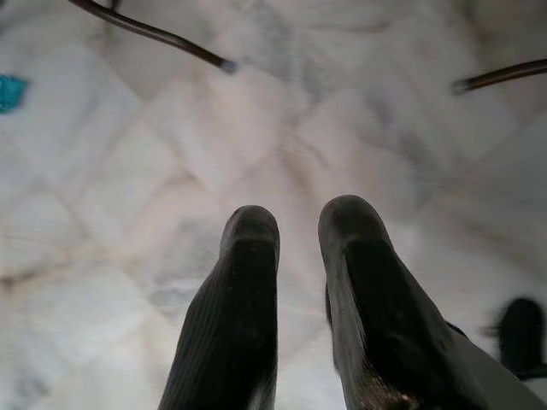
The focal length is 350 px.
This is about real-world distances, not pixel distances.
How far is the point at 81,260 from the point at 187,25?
1.902 ft

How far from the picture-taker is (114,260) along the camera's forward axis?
0.793 metres

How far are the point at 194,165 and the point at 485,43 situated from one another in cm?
69.3

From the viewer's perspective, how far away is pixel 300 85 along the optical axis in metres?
0.751

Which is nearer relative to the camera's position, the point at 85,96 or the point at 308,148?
the point at 308,148

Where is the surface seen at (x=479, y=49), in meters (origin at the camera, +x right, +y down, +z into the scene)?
(0.449, -0.343, 0.790)

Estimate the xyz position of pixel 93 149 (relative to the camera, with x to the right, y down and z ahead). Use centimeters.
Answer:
(-41.6, -12.8, 82.5)

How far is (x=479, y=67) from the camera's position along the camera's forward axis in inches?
30.93

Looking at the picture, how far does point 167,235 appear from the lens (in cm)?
76.8

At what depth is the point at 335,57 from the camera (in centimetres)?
76.3

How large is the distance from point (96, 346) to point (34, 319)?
0.167 m

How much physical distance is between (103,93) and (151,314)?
1.684 ft

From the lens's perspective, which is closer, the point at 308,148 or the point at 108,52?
the point at 308,148

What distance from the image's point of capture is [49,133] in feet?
2.785

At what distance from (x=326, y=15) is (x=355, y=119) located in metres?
0.245

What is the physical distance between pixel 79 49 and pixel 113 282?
1.807 feet

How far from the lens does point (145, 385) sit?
0.762 meters

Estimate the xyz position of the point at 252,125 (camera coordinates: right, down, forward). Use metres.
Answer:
(-0.047, -0.166, 0.752)

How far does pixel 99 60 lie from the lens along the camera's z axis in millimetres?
837

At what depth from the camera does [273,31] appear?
0.776m
